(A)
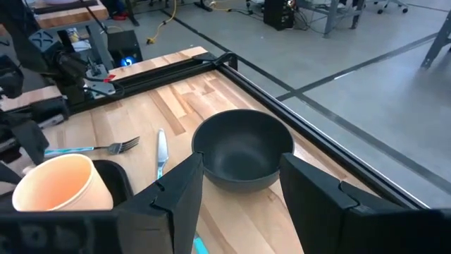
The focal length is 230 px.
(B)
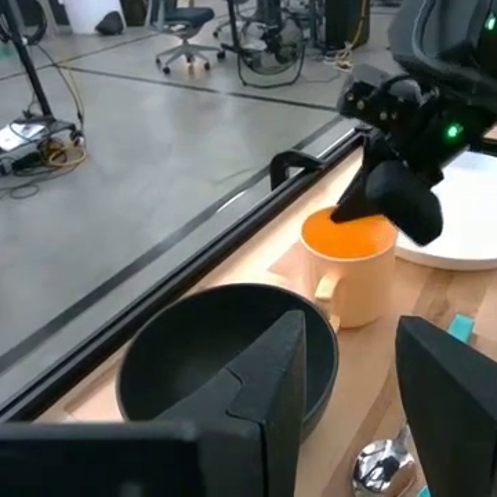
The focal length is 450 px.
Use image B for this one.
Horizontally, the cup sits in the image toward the right.
